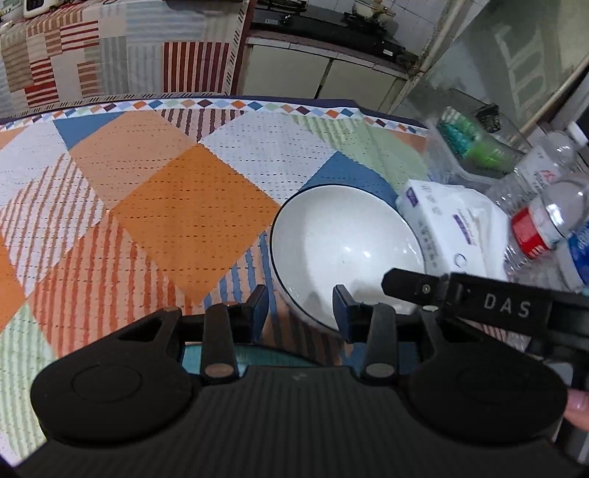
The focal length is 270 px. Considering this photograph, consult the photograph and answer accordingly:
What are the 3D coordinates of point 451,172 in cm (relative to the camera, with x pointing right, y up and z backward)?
(20.2, 7.2, -31.7)

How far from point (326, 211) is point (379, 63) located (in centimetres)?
109.3

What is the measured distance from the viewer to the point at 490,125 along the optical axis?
0.344 meters

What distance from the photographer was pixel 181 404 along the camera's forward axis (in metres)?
0.046

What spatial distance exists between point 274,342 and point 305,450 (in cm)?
16.3

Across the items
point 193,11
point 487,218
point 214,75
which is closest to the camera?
point 487,218

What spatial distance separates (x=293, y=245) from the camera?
7.26 inches

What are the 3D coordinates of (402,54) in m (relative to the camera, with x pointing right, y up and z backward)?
(0.469, 0.773, -0.987)

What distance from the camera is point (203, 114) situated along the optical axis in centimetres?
30.7

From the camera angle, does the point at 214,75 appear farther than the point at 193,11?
Yes

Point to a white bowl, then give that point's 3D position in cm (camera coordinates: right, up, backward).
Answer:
(342, 250), at (3.4, -1.8, -20.7)

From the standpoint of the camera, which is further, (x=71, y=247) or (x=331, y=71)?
(x=331, y=71)

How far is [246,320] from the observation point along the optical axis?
0.330 feet

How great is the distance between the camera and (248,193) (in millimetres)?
260

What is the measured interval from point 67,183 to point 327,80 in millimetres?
1084

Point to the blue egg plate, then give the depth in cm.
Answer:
[272,359], 14.1 cm

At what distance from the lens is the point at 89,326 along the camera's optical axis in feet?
0.510

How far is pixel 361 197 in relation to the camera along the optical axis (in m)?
0.216

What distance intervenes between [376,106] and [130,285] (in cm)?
131.2
